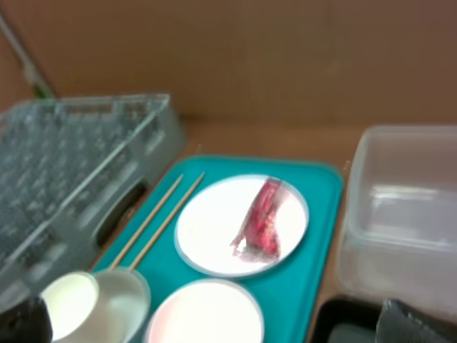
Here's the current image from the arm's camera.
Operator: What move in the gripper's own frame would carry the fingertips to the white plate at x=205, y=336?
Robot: 0.9 centimeters left, 23.0 centimeters down, 20.3 centimeters forward
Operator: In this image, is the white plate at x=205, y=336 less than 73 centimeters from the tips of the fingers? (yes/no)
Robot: yes
